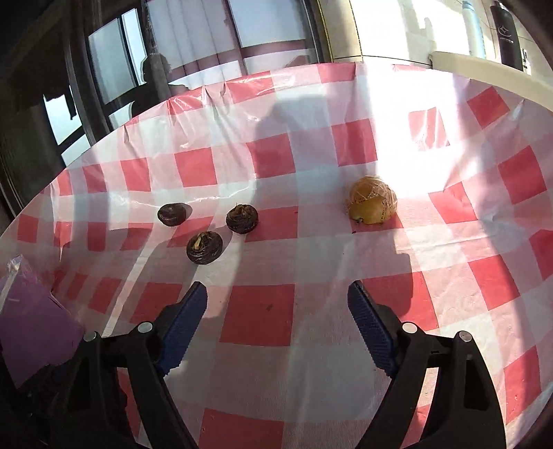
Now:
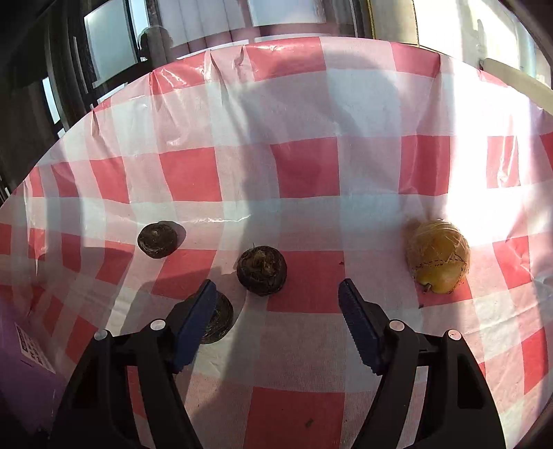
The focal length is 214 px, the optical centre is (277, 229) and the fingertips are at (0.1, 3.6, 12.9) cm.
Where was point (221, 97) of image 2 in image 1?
[213, 115]
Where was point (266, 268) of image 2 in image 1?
[243, 213]
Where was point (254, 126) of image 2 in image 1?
[235, 132]
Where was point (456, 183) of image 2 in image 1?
[382, 151]
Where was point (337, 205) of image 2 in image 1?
[295, 179]
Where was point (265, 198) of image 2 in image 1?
[246, 179]
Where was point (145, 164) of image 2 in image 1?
[163, 162]
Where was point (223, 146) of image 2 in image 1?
[217, 146]
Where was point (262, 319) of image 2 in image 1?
[242, 247]
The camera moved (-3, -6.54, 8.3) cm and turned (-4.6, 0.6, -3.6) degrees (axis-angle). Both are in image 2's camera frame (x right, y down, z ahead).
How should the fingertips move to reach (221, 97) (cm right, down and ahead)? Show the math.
Match in image 1: (213, 115)
Lens distortion: too large to triangulate
Estimated depth ≈ 14.1 cm
Right of the camera ≈ -4.5 cm
Down from the camera ≈ -10.4 cm
Offset = (right, down, depth) − fingertips = (-4.5, -10.4, 14.1) − (0.1, 3.6, 12.9) = (-4.6, -14.0, 1.2) cm
Between the fingers? no
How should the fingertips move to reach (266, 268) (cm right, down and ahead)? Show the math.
Match in image 1: (243, 213)
Lens distortion: small
Without the rotation = (243, 213) rotated by (4.6, -0.6, 3.6) degrees = (242, 193)
Disparity in y = 193 − 268 = -75 px
Pixels from centre = 193 − 229 = -36 px
Depth = (focal length × move down − pixels from centre × move ahead) / disparity = (214 × (-6.54) − (-36) × 8.3) / (-75) = (-1399.56 − (-298.8)) / (-75) = -1100.76 / (-75) = 14.7 cm
Right of the camera = (x − centre x) × depth / focal length = (266 − 277) × 14.7 / 214 = -0.8 cm
Down from the camera = (y − centre y) × depth / focal length = (268 − 229) × 14.7 / 214 = 2.7 cm
Offset = (right, down, depth) − fingertips = (-0.8, 2.7, 14.7) − (0.1, 3.6, 12.9) = (-0.9, -0.9, 1.8) cm
Between the fingers? no
